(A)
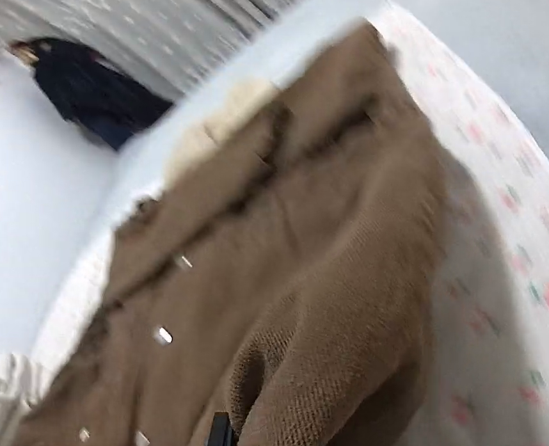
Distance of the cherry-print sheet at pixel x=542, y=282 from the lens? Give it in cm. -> 14.7
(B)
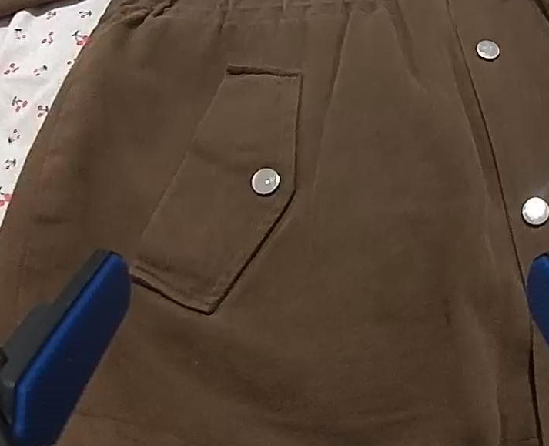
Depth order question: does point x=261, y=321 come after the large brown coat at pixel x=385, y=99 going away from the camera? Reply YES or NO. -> NO.
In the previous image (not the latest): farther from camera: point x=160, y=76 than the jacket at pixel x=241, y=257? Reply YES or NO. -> YES.
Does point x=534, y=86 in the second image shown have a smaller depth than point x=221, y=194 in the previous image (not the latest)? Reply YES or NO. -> YES.
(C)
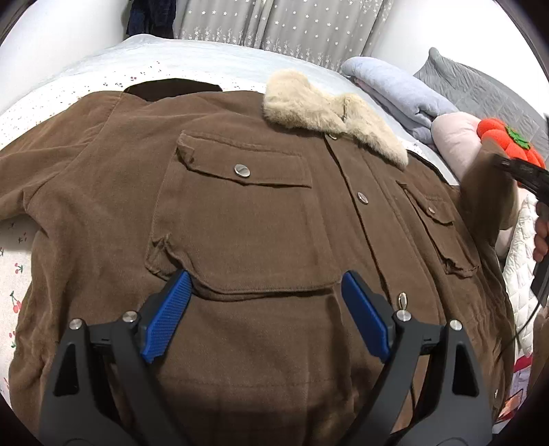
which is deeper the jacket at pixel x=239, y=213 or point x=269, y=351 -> jacket at pixel x=239, y=213
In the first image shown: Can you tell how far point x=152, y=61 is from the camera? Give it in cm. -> 247.7
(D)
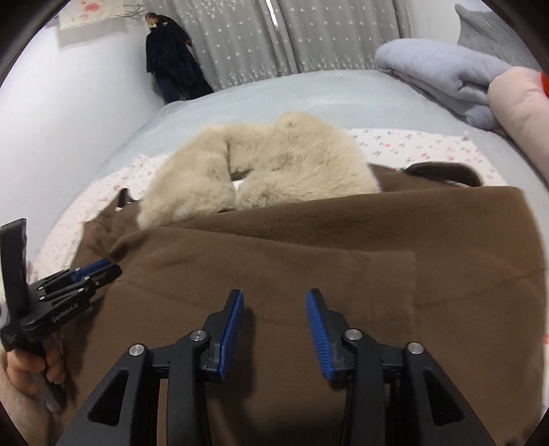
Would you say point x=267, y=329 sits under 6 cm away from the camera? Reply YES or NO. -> NO.
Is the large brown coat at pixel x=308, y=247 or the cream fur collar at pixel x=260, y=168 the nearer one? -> large brown coat
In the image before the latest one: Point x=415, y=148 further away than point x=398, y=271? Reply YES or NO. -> YES.
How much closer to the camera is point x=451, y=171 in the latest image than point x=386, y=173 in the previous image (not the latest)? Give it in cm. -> 5.6
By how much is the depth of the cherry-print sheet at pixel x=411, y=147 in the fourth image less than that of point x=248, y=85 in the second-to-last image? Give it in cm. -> 9.6
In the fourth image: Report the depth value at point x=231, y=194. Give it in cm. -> 18.3
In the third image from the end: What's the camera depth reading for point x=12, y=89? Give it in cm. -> 31.1
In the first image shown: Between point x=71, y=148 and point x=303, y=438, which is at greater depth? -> point x=71, y=148
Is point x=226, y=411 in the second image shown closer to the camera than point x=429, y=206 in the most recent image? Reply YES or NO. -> NO.
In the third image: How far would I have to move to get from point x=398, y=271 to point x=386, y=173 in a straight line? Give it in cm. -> 12.6
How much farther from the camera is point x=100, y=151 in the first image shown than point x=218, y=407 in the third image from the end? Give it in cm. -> 242.1
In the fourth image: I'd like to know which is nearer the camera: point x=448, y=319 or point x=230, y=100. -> point x=448, y=319
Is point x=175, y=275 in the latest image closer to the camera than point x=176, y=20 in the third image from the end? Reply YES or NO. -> YES.
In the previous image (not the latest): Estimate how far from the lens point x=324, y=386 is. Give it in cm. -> 7.4
